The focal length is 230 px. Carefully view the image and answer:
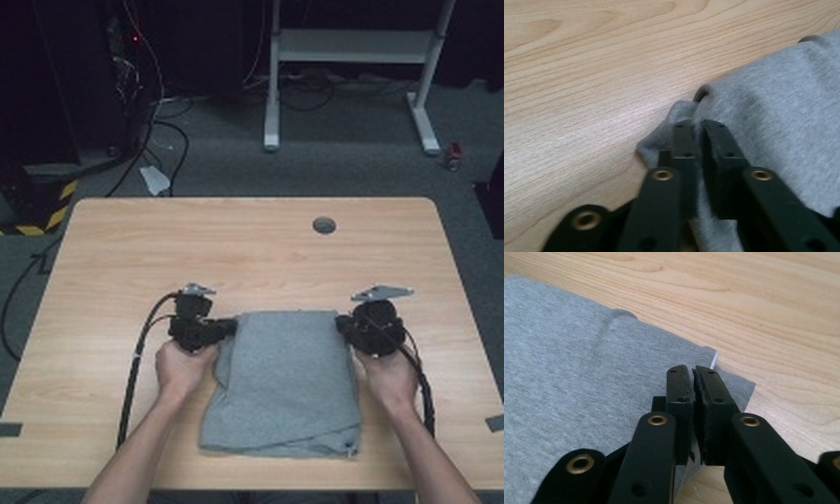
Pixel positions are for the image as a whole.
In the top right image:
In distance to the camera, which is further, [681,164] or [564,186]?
[564,186]

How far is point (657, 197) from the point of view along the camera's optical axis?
0.202ft

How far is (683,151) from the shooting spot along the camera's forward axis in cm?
7.9

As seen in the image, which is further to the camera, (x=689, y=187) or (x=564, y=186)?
(x=564, y=186)

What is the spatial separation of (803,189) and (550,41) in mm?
146

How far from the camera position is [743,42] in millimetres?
177

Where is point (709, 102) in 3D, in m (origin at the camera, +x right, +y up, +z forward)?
(0.017, 0.011, 0.102)

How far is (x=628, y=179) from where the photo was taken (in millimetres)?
108

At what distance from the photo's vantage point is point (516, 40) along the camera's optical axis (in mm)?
121

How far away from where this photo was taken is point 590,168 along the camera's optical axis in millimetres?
105

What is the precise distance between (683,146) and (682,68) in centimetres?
7.8

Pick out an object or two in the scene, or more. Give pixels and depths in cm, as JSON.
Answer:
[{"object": "cloth", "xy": [820, 114], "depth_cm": 12.7}]

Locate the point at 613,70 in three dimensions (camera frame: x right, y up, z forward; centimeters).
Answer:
(-3.3, 3.2, 13.1)

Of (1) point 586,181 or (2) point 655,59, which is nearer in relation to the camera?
(1) point 586,181

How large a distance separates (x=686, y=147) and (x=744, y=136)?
0.034 metres

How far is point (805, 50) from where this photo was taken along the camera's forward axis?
153 mm

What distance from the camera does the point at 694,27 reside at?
16.7cm
